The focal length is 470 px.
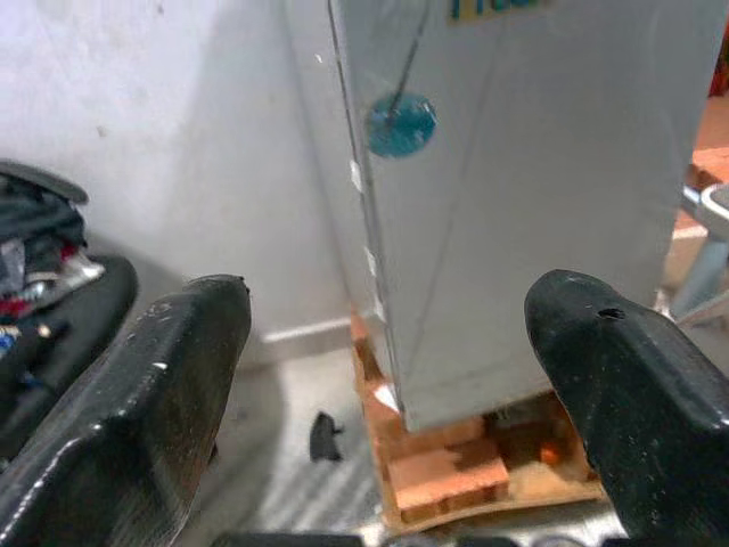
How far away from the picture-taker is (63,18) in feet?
2.683

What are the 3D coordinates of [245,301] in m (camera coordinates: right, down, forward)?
(-0.027, 0.006, 0.103)

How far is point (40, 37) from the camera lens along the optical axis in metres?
0.825

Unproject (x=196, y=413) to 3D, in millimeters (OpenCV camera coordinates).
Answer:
(-27, 22, 73)

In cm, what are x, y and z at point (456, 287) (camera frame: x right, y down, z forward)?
(12.4, 1.9, 63.3)

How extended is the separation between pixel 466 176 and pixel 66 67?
30.94 inches

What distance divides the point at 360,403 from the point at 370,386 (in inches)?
8.89

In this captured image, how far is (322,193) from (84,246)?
19.07 inches

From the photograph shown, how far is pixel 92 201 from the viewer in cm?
97.6

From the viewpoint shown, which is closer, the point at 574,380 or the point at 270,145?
the point at 574,380

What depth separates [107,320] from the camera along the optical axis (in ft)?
2.652

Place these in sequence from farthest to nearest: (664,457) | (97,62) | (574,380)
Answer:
(97,62)
(574,380)
(664,457)

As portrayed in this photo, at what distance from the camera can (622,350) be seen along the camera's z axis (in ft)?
0.229

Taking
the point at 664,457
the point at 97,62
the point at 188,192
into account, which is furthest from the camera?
the point at 188,192

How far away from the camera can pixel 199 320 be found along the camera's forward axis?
0.245ft

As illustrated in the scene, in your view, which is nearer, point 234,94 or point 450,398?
point 450,398

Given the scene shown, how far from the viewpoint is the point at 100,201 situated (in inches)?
38.53

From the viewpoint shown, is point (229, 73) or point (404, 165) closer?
point (404, 165)

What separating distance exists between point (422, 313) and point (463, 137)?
244 millimetres

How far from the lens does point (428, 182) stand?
0.541 m

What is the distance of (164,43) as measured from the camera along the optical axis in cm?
86.0

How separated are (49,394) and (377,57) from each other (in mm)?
656

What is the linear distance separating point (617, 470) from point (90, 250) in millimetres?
1160
